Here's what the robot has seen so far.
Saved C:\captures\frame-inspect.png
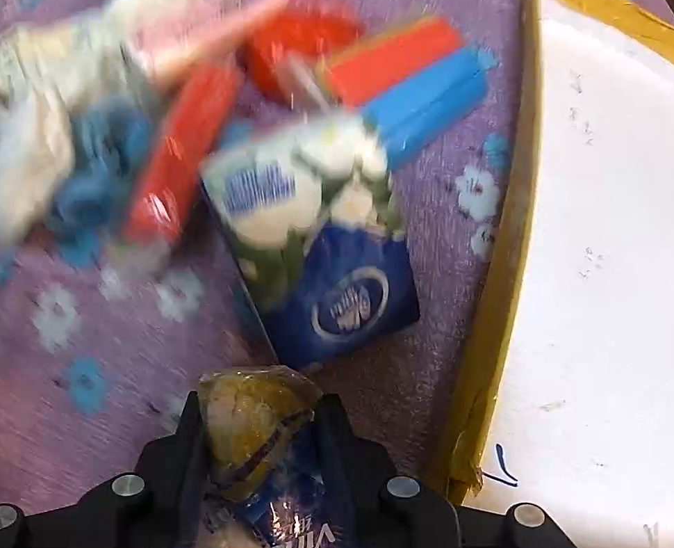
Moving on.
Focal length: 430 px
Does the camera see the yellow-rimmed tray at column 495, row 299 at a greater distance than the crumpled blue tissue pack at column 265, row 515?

Yes.

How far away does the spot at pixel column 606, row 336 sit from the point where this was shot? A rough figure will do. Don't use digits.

Fifteen centimetres.

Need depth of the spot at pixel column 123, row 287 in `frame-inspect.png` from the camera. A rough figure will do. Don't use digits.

Sixteen centimetres.

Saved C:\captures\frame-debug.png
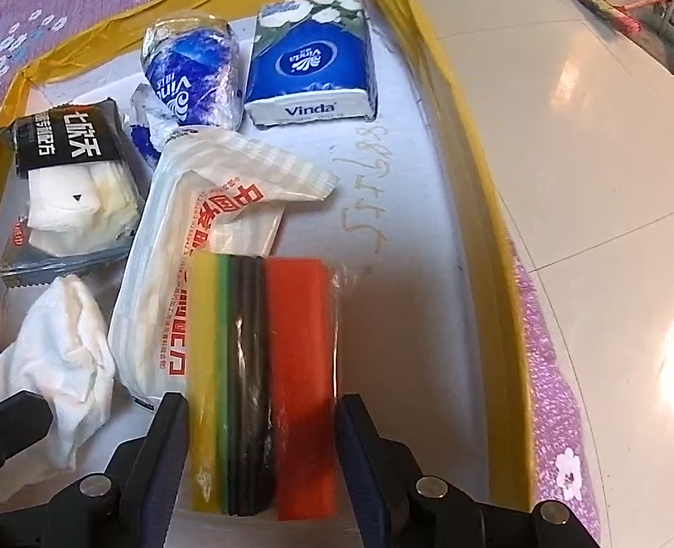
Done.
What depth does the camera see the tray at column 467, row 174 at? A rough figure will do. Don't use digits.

Thirteen centimetres.

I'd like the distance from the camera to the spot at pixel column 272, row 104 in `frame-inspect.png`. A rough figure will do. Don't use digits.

Nineteen centimetres.

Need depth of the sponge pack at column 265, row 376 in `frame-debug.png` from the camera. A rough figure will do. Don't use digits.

Eleven centimetres.

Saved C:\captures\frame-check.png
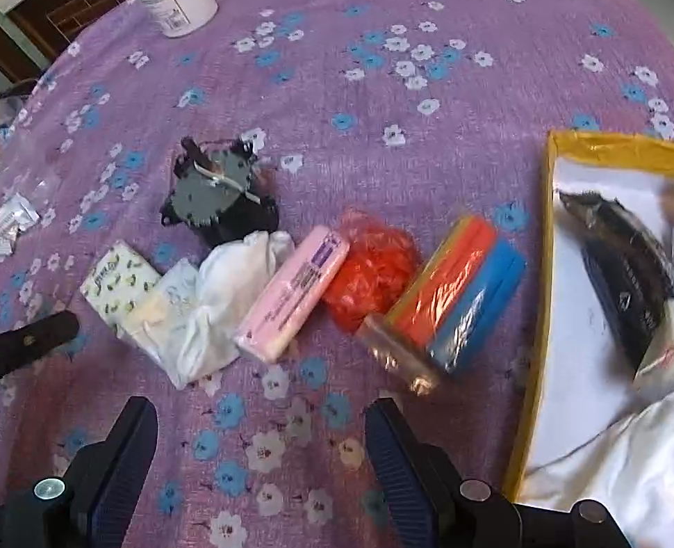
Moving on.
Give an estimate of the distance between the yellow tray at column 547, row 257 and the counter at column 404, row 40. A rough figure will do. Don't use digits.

Twenty-seven centimetres.

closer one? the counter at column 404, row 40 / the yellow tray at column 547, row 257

The yellow tray.

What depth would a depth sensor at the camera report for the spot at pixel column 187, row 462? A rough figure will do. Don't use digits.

Twenty-three centimetres.

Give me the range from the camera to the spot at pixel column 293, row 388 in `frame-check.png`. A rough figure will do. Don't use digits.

Twenty-four centimetres.

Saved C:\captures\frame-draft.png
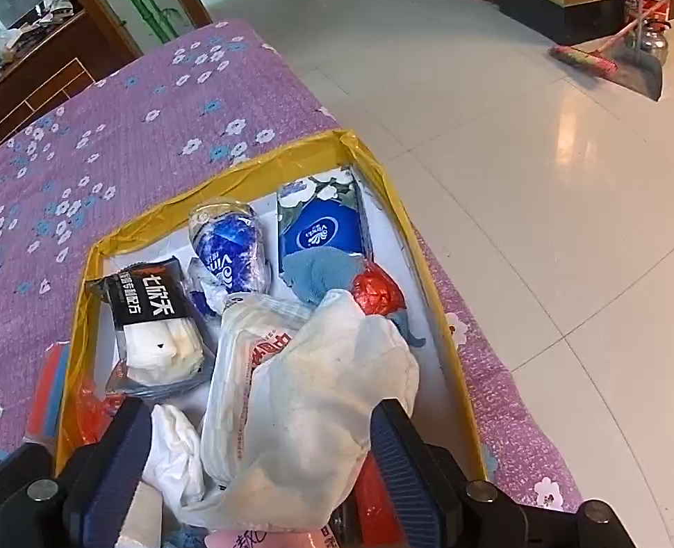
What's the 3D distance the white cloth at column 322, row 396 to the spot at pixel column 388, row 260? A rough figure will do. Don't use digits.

Eleven centimetres.

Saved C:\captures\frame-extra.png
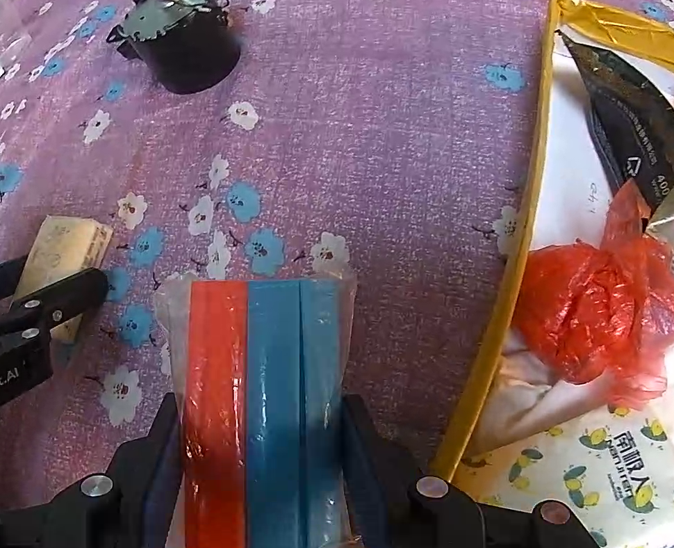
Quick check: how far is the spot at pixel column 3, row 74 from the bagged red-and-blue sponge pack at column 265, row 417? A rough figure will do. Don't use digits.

Forty-six centimetres.

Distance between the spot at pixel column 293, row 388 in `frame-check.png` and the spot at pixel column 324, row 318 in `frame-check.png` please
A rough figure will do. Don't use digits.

Five centimetres.

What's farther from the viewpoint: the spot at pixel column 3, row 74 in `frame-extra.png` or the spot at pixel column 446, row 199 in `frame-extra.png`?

The spot at pixel column 3, row 74 in `frame-extra.png`.

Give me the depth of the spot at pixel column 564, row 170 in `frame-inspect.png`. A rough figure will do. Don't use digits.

Eighteen centimetres.

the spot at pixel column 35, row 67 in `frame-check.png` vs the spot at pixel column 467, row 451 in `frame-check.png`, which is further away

The spot at pixel column 35, row 67 in `frame-check.png`.

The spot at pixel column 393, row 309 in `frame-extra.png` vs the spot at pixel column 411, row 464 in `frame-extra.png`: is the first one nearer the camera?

No.

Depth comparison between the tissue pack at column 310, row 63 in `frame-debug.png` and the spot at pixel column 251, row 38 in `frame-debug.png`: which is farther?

The spot at pixel column 251, row 38 in `frame-debug.png`.

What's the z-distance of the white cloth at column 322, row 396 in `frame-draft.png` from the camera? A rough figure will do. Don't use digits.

Seventeen centimetres.

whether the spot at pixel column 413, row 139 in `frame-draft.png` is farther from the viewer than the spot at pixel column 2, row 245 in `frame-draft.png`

Yes.

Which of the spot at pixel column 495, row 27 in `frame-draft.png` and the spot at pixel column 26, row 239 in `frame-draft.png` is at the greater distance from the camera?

The spot at pixel column 495, row 27 in `frame-draft.png`.

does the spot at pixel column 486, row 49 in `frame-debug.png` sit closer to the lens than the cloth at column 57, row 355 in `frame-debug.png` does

No.

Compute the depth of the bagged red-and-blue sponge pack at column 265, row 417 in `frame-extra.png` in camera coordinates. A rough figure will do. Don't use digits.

Ten centimetres.

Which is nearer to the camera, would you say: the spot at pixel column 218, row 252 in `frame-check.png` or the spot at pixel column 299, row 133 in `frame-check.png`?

The spot at pixel column 218, row 252 in `frame-check.png`.

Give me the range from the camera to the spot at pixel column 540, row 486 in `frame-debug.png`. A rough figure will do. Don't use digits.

Thirteen centimetres.

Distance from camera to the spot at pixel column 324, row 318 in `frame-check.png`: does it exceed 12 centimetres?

Yes.

